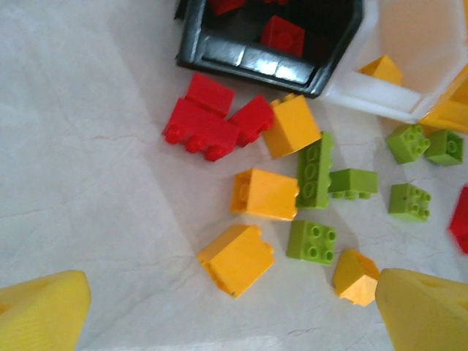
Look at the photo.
Is the gripper opening of 2 inches wide enough to fit around one of the loose legos?
Options: Yes | No
Yes
is the black bin @ [248, 58] down or up from the loose legos in the frame
Options: down | up
up
